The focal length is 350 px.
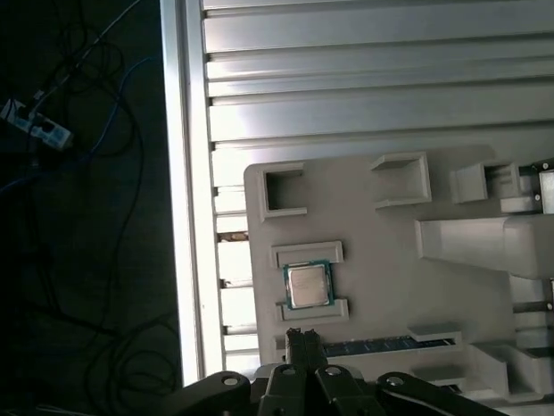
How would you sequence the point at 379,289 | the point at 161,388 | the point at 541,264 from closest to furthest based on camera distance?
the point at 541,264
the point at 379,289
the point at 161,388

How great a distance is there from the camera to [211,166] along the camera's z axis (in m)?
0.311

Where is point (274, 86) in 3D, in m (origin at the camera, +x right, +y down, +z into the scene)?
(-0.002, -0.108, 0.314)

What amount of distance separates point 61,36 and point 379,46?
1251 millimetres

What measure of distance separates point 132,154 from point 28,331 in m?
0.663

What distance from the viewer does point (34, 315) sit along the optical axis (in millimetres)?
1126

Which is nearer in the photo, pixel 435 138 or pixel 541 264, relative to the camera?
pixel 541 264

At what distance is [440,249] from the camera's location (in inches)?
10.40

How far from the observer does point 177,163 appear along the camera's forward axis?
30.9 cm

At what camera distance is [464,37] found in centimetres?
31.5

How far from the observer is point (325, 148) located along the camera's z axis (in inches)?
12.22

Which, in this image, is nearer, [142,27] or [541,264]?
[541,264]

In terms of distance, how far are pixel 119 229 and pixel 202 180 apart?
3.114 ft

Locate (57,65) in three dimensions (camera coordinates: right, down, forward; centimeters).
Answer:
(-72.7, -47.2, 116.3)

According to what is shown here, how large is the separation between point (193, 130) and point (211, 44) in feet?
0.261

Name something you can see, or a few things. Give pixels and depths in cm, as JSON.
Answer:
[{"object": "pale grey fixture tray", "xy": [377, 251], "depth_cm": 29.9}, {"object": "cpu", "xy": [307, 285], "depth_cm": 28.4}]

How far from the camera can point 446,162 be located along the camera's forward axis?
11.97 inches

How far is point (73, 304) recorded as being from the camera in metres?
1.128
